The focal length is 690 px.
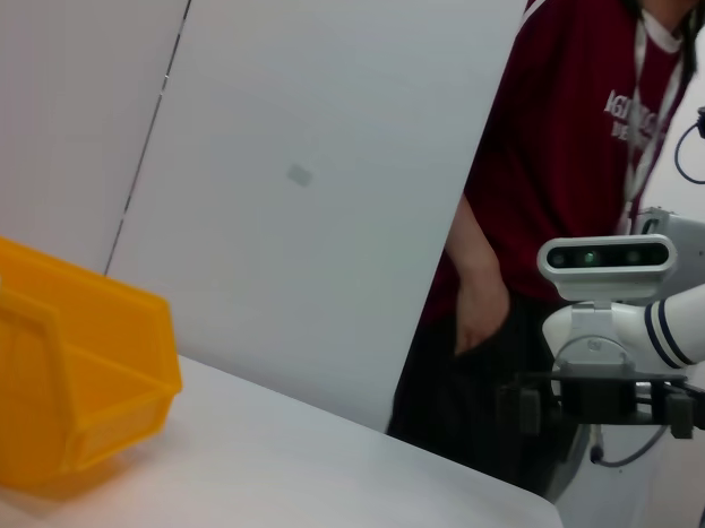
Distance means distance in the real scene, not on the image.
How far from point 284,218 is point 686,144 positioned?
1957 mm

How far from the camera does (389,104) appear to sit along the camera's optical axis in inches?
33.43

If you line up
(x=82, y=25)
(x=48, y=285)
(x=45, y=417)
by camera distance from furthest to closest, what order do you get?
(x=82, y=25) → (x=48, y=285) → (x=45, y=417)

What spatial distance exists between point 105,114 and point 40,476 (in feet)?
1.65

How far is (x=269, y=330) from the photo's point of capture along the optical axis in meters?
0.89

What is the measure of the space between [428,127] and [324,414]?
0.37 m

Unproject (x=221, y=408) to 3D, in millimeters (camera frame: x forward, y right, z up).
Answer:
(709, -135, -149)

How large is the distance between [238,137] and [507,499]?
1.722 ft

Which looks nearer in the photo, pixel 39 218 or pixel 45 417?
pixel 45 417

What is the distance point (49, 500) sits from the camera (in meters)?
0.43

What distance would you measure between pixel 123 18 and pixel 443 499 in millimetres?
618

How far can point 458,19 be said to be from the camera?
833 mm

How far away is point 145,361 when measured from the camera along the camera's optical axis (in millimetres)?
532

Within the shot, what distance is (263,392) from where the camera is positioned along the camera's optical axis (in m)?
0.81

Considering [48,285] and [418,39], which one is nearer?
[48,285]

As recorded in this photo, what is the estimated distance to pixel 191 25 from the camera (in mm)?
846

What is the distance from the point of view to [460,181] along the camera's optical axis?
85.6 centimetres

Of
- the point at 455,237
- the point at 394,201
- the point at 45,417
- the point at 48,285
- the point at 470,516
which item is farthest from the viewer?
the point at 455,237

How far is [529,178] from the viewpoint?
1.05m

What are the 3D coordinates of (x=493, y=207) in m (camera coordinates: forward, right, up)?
(1.062, 0.217, 0.087)

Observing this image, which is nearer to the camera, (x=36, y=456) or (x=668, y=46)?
(x=36, y=456)

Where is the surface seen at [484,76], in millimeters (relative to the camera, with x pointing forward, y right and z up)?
(839, 160, 228)

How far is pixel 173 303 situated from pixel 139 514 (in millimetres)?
459
